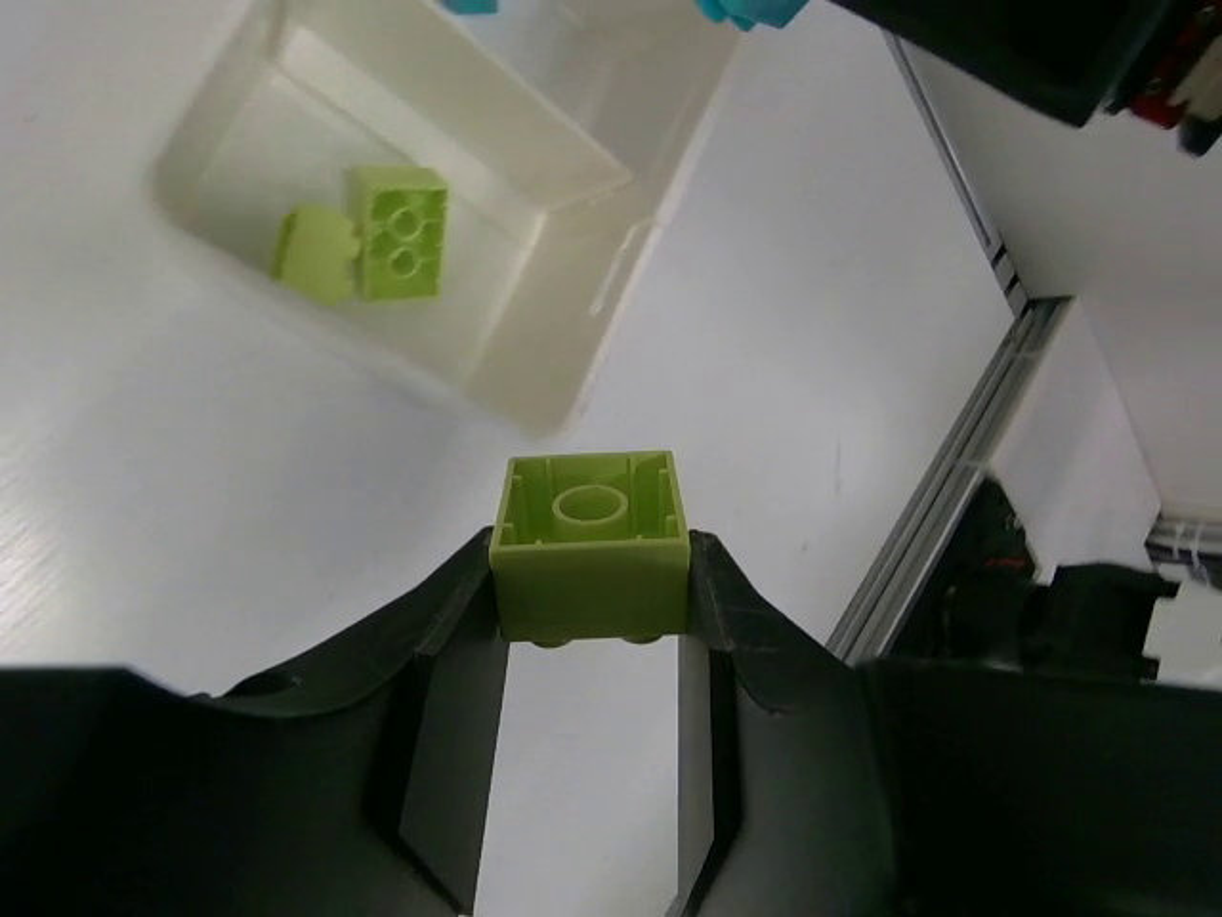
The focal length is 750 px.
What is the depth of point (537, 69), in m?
0.34
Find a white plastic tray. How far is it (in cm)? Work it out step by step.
Position in the image: (558, 113)
Edges: (234, 43), (649, 241)
Apparent span = √((649 - 234)² + (241 - 43)²) = 460 px
Actual span ≈ 16.9 cm
Depth = focal length · actual span / apparent span = 750 · 16.9 / 460 = 27.6 cm
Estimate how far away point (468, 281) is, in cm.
32.5
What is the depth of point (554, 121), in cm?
27.6
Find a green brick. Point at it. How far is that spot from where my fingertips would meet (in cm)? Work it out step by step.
Where the fingertips would meet: at (580, 549), depth ≈ 14.9 cm
Green brick: at (592, 549), depth ≈ 11.6 cm
Ahead = object depth - fingertip depth = 11.6 - 14.9 = -3.3 cm
Right of the fingertips ≈ 0.3 cm
Down from the fingertips ≈ -0.4 cm
Total distance = √(ahead² + right² + down²) = √((-3.3)² + 0.3² + (-0.4)²) = 3.3 cm
